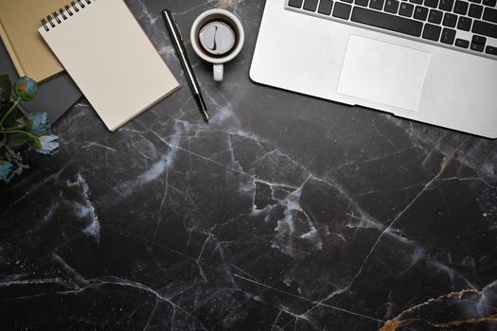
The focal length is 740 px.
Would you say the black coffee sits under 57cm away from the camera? no
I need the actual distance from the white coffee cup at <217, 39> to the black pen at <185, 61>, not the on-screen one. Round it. They're about 5cm apart.
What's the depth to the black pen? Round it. It's 93cm away.
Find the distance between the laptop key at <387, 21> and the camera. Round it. It's 92cm away.
